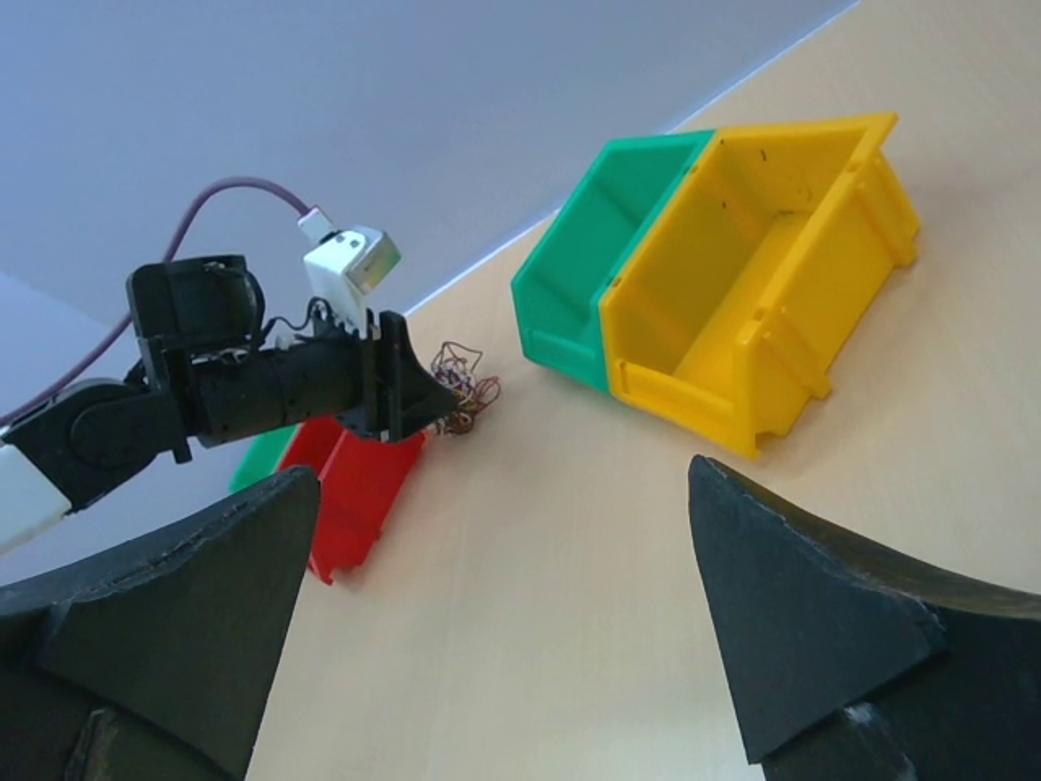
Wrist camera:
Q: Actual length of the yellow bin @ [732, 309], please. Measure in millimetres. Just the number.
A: 185
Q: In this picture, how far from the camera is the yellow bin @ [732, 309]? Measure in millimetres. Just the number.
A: 425
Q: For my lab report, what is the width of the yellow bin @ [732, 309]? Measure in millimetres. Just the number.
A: 130
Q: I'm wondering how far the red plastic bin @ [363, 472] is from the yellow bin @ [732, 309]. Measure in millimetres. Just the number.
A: 352
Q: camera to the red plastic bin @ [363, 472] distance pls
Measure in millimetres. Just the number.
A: 588
